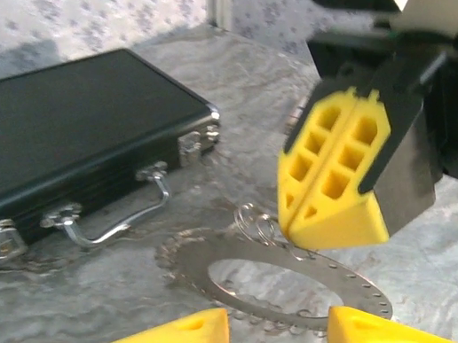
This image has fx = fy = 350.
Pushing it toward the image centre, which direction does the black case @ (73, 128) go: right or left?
Right
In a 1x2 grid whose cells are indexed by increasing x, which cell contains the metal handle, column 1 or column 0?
Column 0
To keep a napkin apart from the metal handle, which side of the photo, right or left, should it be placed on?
Right
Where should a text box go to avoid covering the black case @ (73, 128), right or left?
Right
